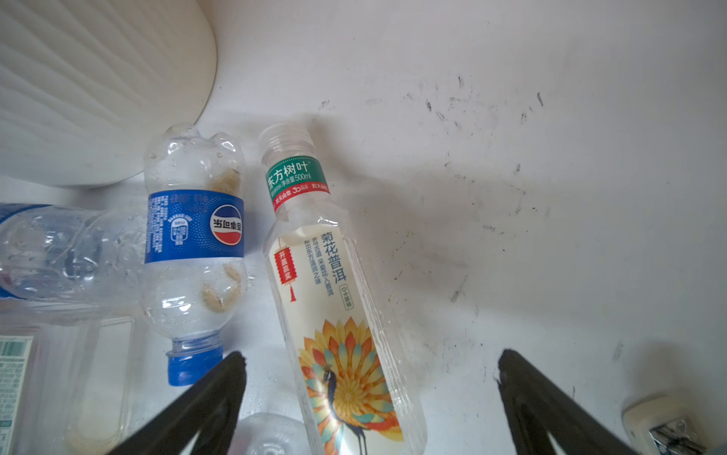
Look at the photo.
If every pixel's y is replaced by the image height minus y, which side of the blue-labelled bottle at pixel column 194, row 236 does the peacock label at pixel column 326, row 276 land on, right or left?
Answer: Right.
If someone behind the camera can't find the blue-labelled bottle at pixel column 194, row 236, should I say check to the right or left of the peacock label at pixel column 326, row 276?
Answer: Left.
